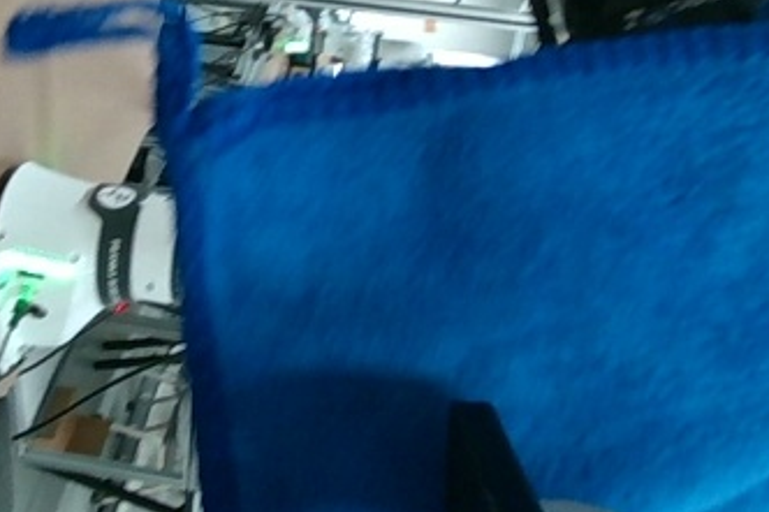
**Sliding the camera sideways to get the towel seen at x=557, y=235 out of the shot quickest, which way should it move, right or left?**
Left.

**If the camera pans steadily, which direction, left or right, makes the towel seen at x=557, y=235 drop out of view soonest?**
Left.

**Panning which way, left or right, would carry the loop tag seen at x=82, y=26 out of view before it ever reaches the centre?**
Right.

